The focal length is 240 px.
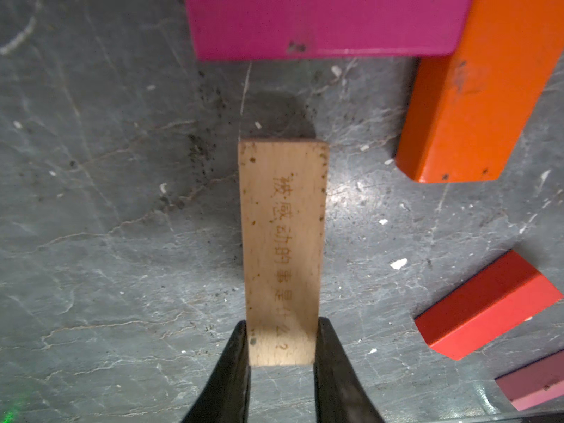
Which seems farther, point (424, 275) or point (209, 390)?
point (424, 275)

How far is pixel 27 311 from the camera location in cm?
10.7

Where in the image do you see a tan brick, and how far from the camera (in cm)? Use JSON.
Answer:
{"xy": [282, 252], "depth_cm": 7.3}

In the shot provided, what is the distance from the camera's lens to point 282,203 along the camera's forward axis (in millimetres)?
68

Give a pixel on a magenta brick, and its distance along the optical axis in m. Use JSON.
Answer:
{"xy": [326, 29], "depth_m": 0.049}

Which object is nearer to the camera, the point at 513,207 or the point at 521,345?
the point at 513,207

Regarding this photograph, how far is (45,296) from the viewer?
0.103 metres

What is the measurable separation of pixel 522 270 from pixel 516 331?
0.273 ft

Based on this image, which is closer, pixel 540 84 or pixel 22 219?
pixel 540 84

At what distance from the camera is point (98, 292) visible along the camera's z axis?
0.342 ft

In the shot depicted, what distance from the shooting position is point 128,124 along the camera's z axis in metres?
0.069

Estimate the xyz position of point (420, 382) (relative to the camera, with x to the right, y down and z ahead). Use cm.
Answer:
(10.6, 12.3, 18.6)

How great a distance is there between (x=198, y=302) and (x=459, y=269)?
0.130 meters

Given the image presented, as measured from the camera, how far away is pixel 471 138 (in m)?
0.066

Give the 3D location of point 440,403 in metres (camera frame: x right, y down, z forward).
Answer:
(0.139, 0.157, 0.213)

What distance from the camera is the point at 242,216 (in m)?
0.069

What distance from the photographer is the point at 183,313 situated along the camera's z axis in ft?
0.383

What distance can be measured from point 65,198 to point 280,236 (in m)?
0.074

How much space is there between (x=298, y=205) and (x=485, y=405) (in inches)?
11.73
